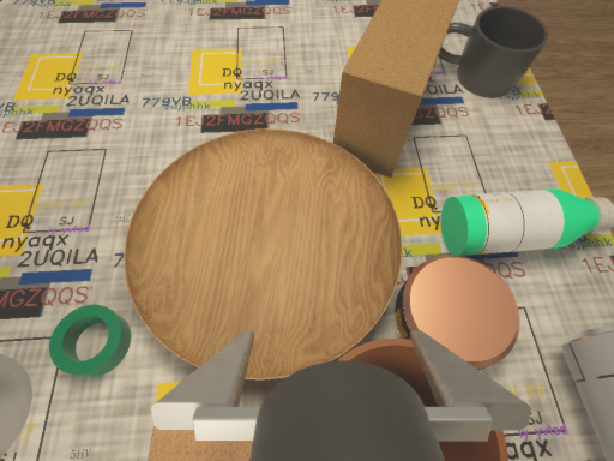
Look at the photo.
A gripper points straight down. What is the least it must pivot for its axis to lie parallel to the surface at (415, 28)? 90 degrees
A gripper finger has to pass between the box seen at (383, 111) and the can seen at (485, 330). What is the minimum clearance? 97 millimeters
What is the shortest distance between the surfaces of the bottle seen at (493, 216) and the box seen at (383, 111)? 55 millimeters
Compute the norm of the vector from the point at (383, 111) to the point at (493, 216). 119 millimeters
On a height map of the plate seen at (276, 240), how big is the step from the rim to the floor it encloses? 27 millimeters
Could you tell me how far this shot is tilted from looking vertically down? 28 degrees
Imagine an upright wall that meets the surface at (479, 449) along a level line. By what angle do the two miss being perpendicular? 86 degrees
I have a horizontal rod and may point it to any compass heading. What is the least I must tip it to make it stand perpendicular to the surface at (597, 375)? 15 degrees
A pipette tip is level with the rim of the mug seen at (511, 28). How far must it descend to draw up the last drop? 54 millimeters
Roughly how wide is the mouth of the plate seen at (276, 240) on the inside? 217 millimeters
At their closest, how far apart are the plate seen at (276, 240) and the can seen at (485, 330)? 6 millimeters
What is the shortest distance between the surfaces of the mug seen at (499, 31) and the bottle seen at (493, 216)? 139 millimeters
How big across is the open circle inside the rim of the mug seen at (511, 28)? 65 millimeters
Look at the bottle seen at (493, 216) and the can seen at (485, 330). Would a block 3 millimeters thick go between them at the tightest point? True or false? true
